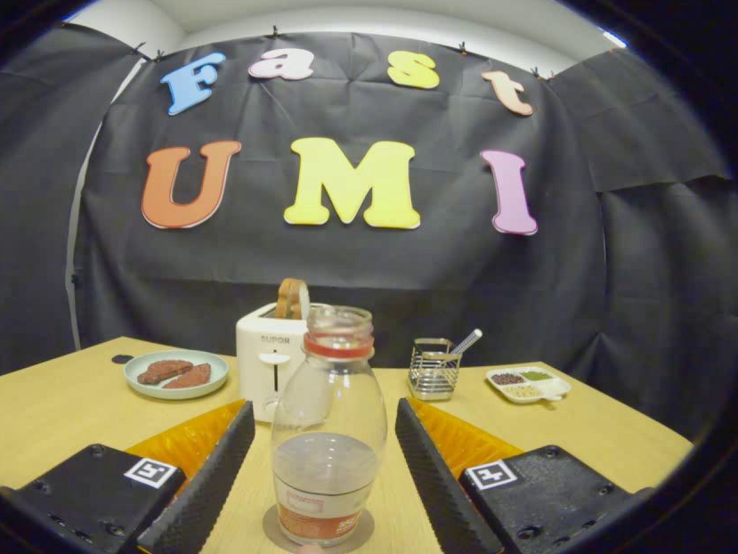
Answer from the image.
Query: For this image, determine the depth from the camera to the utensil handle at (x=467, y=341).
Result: Somewhere near 44.6 centimeters.
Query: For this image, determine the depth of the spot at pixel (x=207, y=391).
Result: Somewhere near 38.7 centimeters.
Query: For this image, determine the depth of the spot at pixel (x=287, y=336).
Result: Somewhere near 33.4 centimeters.
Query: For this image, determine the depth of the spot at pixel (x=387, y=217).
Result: Somewhere near 72.4 centimeters.
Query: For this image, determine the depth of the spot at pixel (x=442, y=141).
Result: Somewhere near 75.9 centimeters.
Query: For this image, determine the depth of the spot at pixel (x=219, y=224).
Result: Somewhere near 68.6 centimeters.
